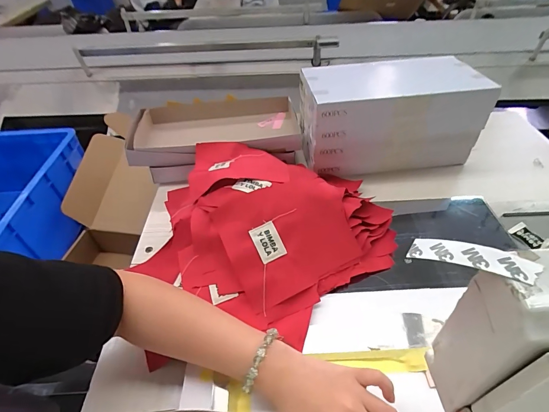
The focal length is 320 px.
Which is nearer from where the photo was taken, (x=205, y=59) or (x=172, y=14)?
(x=205, y=59)

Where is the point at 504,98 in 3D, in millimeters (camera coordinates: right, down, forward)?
(793, -369, 1116)

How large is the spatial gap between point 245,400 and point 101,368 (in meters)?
0.18

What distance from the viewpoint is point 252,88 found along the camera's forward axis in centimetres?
110.8

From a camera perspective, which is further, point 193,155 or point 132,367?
point 193,155

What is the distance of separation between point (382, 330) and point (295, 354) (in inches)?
4.59

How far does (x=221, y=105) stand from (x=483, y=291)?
643 millimetres

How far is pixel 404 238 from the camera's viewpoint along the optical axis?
1.599ft

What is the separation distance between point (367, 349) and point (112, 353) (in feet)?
1.01

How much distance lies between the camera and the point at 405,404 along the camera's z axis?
0.33m

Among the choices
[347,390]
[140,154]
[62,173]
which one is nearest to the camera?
[347,390]

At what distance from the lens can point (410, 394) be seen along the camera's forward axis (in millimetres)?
337

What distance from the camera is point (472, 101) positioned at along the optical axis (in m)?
0.54

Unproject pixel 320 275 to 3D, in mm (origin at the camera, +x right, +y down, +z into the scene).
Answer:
(61, 91, 426)

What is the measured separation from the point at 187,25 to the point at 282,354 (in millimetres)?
1527

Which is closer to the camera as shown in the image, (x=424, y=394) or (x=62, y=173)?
(x=424, y=394)

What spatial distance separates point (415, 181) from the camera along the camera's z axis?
624mm

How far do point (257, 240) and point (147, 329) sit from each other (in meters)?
0.17

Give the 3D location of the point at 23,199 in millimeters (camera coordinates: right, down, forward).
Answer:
(-548, -15, 707)

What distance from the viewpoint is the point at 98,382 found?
372mm

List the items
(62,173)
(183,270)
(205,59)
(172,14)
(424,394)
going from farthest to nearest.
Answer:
(172,14), (205,59), (62,173), (183,270), (424,394)

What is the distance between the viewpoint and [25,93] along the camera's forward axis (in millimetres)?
1060

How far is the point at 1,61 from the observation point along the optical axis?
1290 millimetres
